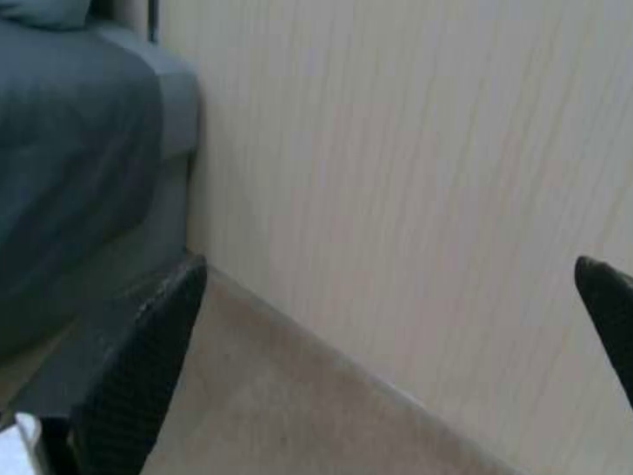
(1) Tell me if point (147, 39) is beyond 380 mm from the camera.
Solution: yes
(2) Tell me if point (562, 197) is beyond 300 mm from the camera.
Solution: yes
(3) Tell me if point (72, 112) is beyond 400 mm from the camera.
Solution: yes
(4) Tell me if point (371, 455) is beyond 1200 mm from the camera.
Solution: no
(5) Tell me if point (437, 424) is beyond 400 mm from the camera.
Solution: yes
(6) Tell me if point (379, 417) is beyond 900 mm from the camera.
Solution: no
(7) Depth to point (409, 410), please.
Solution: About 675 mm from the camera.
